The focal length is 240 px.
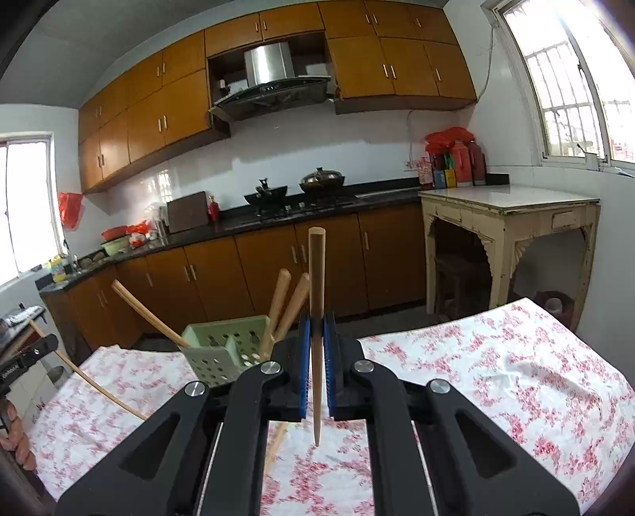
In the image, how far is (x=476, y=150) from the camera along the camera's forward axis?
145.7 centimetres

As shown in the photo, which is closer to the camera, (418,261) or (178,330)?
(418,261)

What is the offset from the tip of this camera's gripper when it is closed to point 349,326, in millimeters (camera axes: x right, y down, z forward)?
(211, 416, 1450)

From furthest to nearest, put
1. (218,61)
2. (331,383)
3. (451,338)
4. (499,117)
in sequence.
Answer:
(218,61) → (499,117) → (451,338) → (331,383)

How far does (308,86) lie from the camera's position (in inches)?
52.57

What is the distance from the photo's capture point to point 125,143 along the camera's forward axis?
4.614 ft

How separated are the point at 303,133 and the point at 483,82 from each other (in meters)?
1.53

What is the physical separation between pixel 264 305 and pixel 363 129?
1.55 meters

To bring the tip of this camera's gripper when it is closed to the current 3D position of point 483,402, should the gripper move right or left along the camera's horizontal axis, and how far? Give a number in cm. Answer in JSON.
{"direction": "right", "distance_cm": 24.2}

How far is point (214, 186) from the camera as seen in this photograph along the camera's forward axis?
189.7 cm

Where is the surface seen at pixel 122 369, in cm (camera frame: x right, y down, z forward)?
(-48.8, 28.0, 42.0)

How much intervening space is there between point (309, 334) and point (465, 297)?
1.26 metres

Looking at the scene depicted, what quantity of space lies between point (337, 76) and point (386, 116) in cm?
60.1

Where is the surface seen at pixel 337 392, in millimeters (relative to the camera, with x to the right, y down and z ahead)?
(6, 42, 69)

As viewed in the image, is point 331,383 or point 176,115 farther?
point 176,115

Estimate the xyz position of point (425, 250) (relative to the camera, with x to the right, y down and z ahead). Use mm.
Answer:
(694, -47, 1474)

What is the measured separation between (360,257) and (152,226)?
1.88 metres

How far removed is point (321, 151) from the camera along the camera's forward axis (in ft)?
5.99

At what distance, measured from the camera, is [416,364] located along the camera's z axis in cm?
37.2

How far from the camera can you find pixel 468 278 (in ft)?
3.40

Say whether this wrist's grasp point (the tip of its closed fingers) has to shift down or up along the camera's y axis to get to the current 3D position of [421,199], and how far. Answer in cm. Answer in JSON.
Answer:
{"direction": "up", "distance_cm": 38.4}

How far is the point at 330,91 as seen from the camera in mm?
1513

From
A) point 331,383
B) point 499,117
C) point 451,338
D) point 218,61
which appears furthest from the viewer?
point 218,61

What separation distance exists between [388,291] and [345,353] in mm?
1553

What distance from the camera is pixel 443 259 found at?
3.972ft

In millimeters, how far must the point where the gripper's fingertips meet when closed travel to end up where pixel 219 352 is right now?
211
